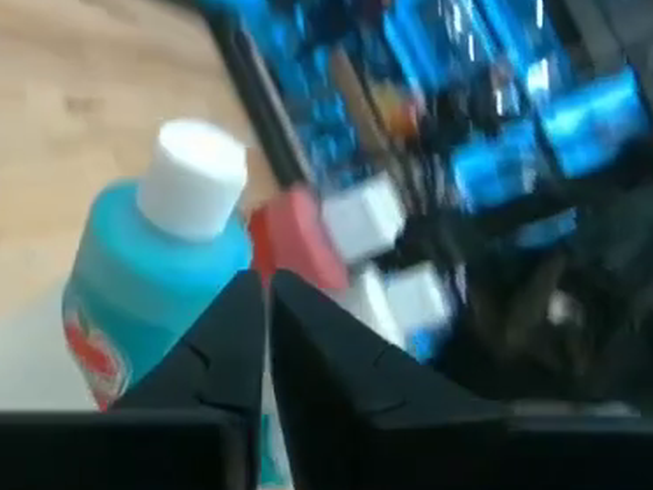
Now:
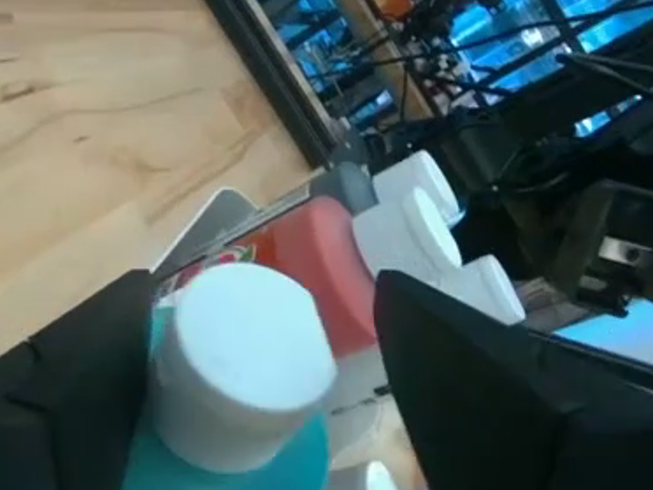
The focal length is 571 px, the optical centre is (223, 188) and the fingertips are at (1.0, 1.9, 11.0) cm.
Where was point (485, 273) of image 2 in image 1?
[420, 281]
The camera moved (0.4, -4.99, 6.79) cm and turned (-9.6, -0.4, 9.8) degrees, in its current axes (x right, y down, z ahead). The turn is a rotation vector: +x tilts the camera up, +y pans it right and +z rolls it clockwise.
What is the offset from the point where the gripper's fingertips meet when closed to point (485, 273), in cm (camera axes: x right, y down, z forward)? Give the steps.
In image 1: (420, 281)
Lens distortion: small
Corrected for the turn = (420, 281) rotated by (9.6, 0.4, -9.8) degrees = (428, 150)
Parallax in y = 150 - 273 = -123 px
Pixels from centre = 150 - 188 = -38 px
Depth = (focal length * move down - pixels from centre * move ahead) / parallax = (571 * (-4.99) - (-38) * 6.79) / (-123) = (-2849.29 - (-258.02)) / (-123) = -2591.27 / (-123) = 21.1 cm
Right of the camera = (x - centre x) * depth / focal length = (485 - 223) * 21.1 / 571 = 9.7 cm
Down from the camera = (y - centre y) * depth / focal length = (273 - 188) * 21.1 / 571 = 3.1 cm
From the fingertips = (right, down, depth) - fingertips = (9.7, 3.1, 21.1) - (1.0, 1.9, 11.0) = (8.7, 1.2, 10.1) cm
If I closed now, would that point be between the fingertips? no
